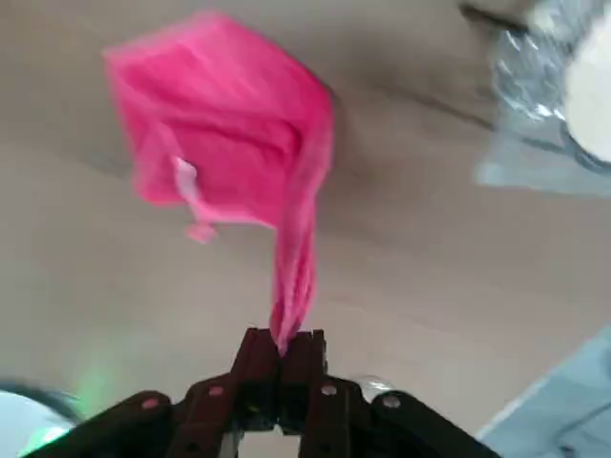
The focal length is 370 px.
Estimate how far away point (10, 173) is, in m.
0.35
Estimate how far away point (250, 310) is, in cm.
42.2
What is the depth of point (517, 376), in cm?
45.1
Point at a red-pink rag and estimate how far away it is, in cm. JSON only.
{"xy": [227, 119], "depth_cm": 29.8}
